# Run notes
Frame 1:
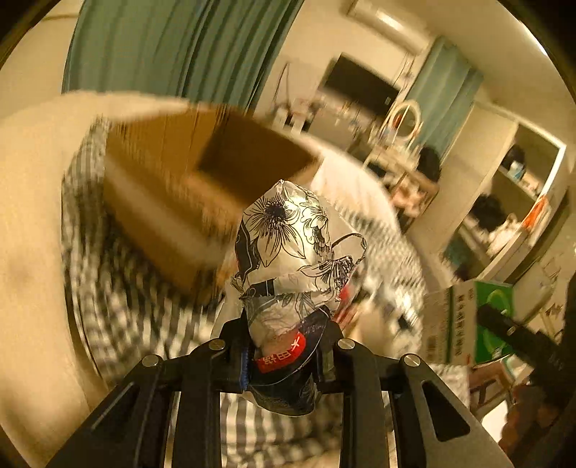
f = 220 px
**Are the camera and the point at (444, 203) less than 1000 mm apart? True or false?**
False.

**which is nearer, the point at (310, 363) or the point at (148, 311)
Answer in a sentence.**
The point at (310, 363) is closer.

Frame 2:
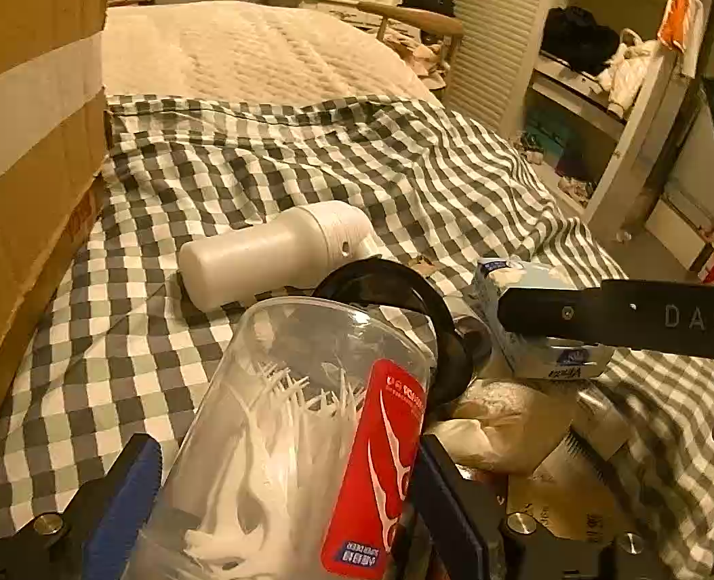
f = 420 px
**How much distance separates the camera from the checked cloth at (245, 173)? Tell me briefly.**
Depth: 253 mm.

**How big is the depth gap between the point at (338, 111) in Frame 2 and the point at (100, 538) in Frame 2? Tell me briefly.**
About 272 mm further away.

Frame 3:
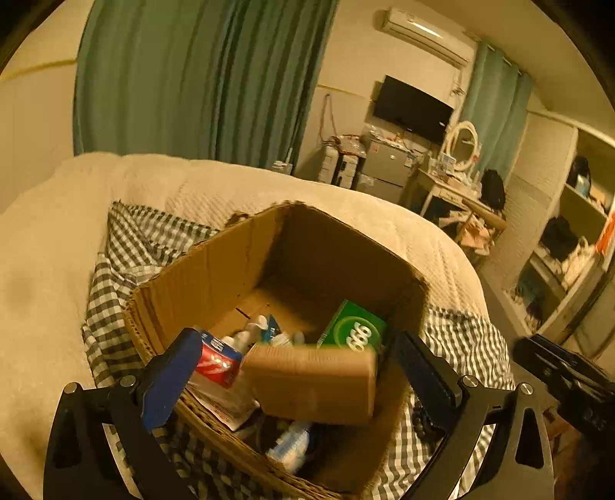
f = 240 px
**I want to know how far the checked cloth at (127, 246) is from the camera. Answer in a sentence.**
It's 333 mm away.

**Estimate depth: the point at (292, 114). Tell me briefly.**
Depth: 1870 mm.

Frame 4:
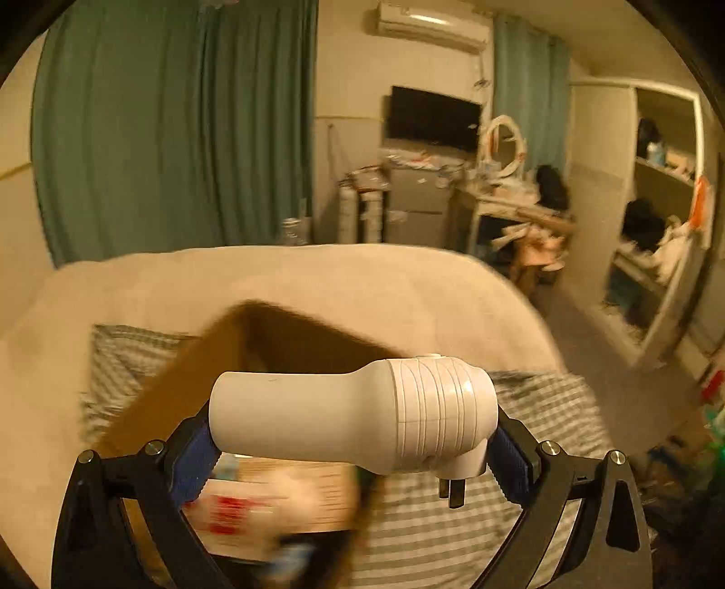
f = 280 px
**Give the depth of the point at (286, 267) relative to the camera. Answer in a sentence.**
It's roughly 556 mm from the lens.

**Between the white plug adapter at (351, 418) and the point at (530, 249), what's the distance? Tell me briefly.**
Roughly 1725 mm in a straight line.

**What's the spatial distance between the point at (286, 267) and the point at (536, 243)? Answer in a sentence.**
I get 1541 mm.

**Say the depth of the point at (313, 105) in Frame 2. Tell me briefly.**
Roughly 329 mm from the viewpoint.

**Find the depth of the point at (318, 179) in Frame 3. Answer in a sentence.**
The point at (318, 179) in Frame 3 sits about 1809 mm away.

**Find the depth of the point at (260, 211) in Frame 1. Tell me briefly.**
Close to 94 mm.

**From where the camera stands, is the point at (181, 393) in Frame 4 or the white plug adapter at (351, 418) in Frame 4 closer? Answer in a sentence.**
The white plug adapter at (351, 418) in Frame 4 is closest.

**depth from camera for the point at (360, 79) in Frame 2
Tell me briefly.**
369 mm from the camera.

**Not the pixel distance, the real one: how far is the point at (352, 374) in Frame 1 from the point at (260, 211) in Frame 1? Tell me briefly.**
roughly 73 mm

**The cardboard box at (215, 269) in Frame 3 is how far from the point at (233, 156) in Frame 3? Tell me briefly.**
Just about 2296 mm.

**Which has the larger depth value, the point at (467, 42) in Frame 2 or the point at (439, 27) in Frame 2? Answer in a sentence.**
It would be the point at (467, 42) in Frame 2.

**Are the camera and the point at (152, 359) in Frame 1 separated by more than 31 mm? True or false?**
True.

